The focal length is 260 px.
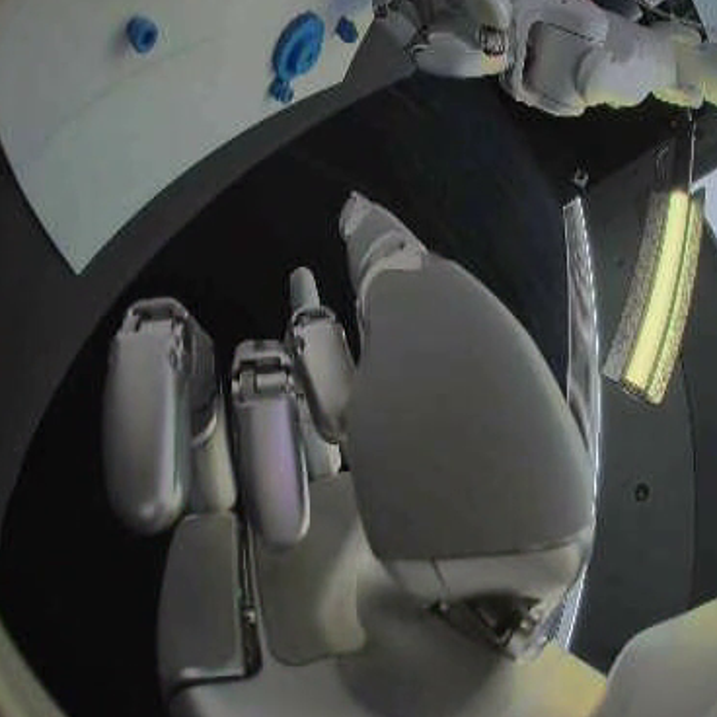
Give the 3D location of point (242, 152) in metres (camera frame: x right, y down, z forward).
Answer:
(-0.150, -0.199, 0.268)

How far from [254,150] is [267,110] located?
69 mm

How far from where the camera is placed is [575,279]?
4.595ft

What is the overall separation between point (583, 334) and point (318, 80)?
171.1 cm

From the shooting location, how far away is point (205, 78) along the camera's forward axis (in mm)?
131

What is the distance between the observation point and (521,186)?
1363 millimetres

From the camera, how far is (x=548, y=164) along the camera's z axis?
1667mm

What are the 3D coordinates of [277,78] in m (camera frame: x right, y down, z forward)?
(-0.088, -0.220, 0.195)

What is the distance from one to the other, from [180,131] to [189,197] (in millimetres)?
97

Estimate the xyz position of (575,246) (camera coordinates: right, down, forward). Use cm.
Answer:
(167.4, -64.8, 149.9)

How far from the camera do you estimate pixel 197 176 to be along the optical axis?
0.224 meters

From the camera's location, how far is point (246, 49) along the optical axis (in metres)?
0.138

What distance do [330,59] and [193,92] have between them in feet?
0.654

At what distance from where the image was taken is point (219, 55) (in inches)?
4.85

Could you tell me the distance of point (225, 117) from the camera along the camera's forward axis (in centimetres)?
18.4

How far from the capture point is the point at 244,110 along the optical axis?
19.9cm

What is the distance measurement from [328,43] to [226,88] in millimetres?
141

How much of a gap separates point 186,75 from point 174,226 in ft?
0.525
